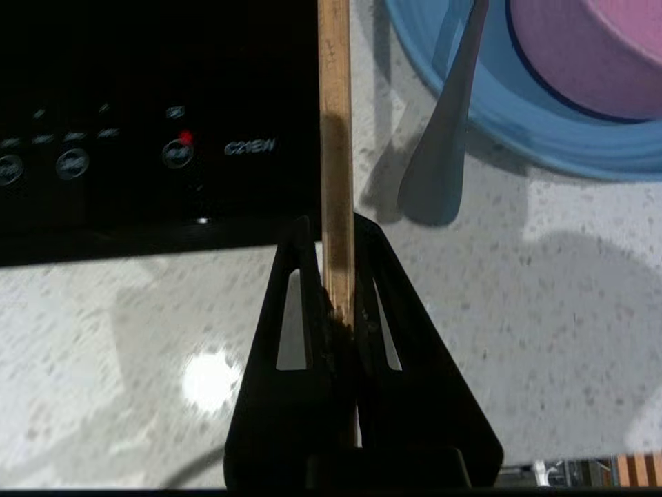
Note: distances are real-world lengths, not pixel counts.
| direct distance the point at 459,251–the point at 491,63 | 8.5 cm |
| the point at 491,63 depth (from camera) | 20.6 cm |
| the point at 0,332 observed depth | 19.2 cm |
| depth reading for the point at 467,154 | 20.8 cm |
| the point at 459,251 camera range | 20.3 cm |
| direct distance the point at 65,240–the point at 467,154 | 18.5 cm |
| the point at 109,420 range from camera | 18.9 cm |
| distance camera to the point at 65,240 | 19.3 cm |
